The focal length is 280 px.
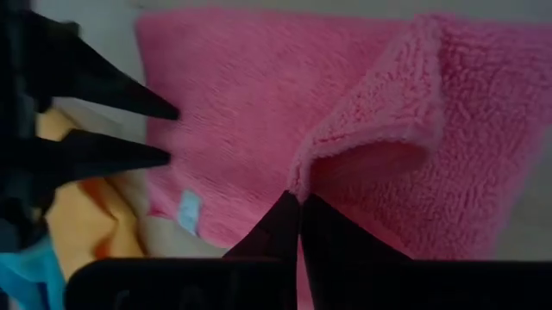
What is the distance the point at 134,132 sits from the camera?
0.229m

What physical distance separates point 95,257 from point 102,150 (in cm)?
11.2

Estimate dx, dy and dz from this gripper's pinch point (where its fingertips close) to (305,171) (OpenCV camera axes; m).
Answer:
(0.001, -0.013, 0.003)

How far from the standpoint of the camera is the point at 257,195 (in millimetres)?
168

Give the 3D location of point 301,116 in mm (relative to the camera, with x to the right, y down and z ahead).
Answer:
(13, -22, 152)

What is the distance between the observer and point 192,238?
21.2cm

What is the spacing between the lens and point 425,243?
12.4cm

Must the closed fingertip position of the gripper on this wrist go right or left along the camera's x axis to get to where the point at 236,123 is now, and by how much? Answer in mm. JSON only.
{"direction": "left", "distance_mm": 35}

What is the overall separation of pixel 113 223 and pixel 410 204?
0.235 meters

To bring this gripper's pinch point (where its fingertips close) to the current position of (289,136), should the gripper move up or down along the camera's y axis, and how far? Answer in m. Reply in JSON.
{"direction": "up", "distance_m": 0.031}

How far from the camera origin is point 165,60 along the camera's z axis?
0.606 feet

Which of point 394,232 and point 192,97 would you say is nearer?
point 394,232

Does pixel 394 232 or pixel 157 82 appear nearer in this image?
pixel 394 232

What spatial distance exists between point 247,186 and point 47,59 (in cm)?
12.5

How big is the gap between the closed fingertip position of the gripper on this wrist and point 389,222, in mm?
47

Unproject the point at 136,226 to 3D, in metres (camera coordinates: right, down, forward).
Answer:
(-0.122, 0.060, 0.240)

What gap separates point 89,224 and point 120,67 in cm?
14.1

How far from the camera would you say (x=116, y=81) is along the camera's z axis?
160mm

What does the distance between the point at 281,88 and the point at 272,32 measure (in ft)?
0.100

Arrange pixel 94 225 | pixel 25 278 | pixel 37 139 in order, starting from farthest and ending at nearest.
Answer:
pixel 25 278, pixel 94 225, pixel 37 139

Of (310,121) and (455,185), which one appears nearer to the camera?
(455,185)

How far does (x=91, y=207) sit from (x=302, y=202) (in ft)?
0.743

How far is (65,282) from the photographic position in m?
0.317

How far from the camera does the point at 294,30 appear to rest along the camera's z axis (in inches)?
5.73

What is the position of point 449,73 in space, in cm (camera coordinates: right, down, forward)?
(6.7, -3.3, 10.8)

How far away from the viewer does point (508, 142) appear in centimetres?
10.7

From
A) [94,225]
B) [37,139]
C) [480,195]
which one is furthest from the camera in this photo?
[94,225]
